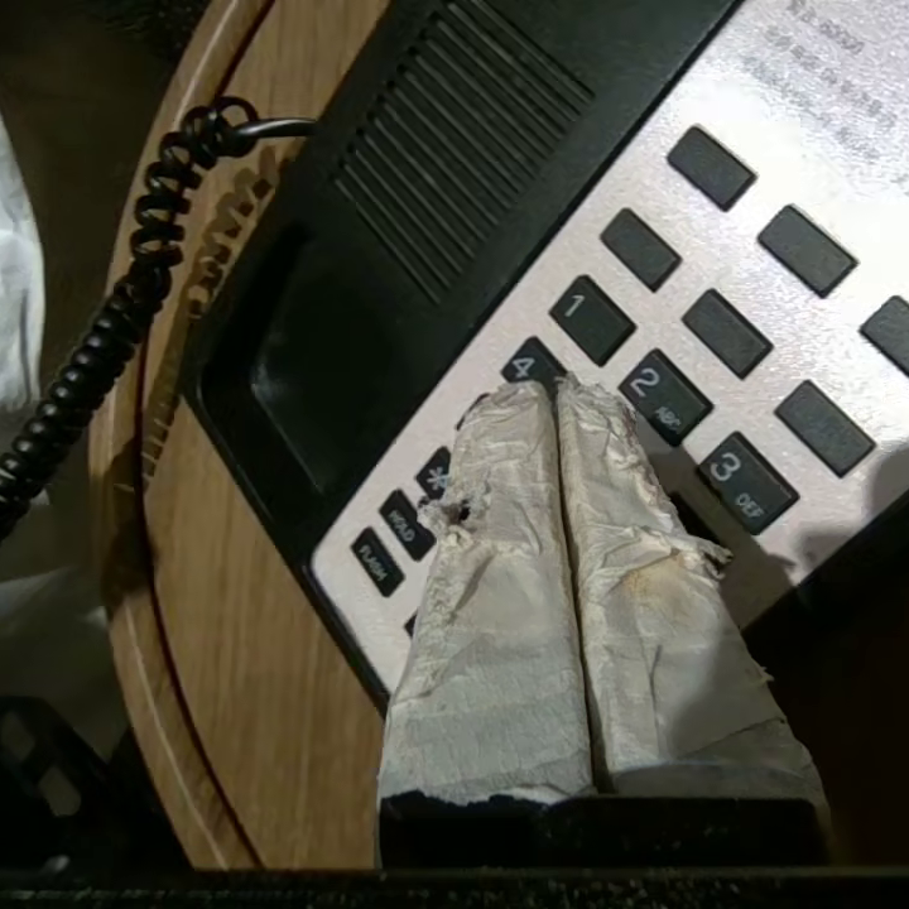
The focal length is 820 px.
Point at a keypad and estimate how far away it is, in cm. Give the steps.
Position in the image: (659, 389)
Opposite edges: (634, 368), (694, 427)
Span in pixels = √((694 − 634)² + (427 − 368)²) = 84 px
Actual span ≈ 1.5 cm
Depth = focal length × actual span / span in pixels = 820 × 1.5 / 84 = 14.6 cm
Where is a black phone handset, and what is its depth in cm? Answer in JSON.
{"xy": [221, 130], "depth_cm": 25.9}
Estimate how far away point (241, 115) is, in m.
0.265
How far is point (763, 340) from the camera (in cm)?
13.2
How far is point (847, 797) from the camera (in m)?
0.170
